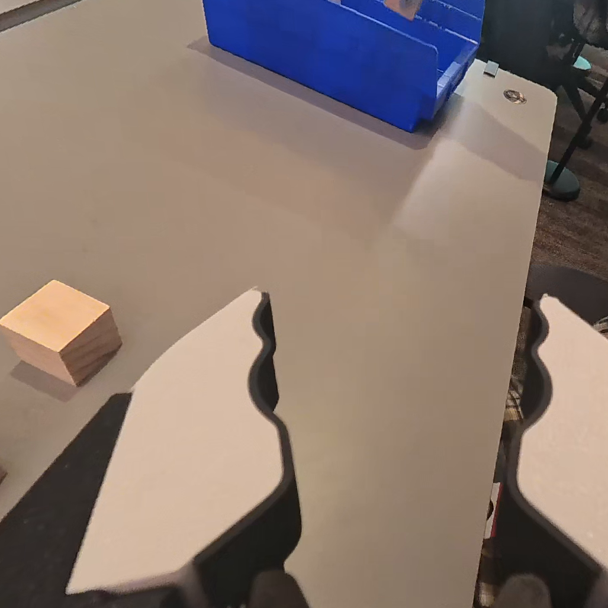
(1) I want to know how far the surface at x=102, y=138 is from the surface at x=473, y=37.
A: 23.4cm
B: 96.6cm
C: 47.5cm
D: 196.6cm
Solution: C
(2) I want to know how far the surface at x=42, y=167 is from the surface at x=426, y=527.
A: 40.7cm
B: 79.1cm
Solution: A
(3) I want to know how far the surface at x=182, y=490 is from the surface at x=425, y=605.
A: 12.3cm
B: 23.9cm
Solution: B
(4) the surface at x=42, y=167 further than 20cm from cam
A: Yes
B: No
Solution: A
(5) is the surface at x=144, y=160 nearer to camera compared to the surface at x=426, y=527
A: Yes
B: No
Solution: B
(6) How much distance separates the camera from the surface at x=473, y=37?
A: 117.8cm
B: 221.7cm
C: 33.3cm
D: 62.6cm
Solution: D
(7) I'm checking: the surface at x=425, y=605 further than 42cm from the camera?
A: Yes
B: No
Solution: B
